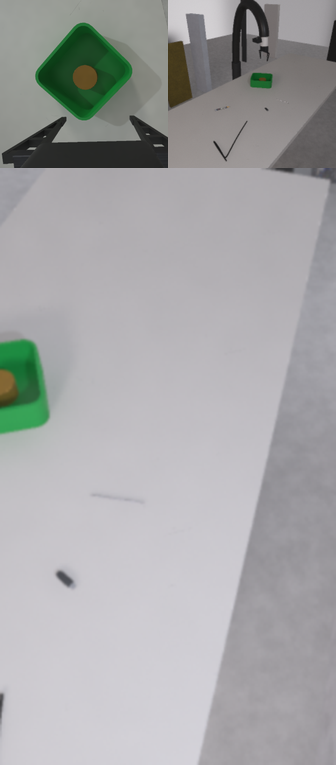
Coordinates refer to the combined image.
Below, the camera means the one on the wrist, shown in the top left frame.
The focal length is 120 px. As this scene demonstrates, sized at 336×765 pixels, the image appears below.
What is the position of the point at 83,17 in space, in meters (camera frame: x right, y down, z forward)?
(0.001, -0.153, 0.291)

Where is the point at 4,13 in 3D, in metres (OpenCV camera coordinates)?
(-0.176, -0.161, 0.321)

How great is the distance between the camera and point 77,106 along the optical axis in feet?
1.007

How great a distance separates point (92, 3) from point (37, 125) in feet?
1.068

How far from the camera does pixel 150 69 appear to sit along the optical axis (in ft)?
0.916

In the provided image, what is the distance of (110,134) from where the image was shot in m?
0.318

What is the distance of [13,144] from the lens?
366 mm

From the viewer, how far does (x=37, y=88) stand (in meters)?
0.333

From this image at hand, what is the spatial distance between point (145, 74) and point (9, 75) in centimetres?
33.4

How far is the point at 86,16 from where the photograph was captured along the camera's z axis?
0.290 m

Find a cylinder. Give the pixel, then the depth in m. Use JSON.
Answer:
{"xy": [85, 77], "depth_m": 0.274}

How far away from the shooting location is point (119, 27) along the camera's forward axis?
27.9cm

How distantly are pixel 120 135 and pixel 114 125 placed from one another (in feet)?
0.102

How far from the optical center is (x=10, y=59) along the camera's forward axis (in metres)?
0.335

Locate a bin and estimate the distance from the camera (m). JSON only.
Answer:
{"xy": [76, 56], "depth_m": 0.303}
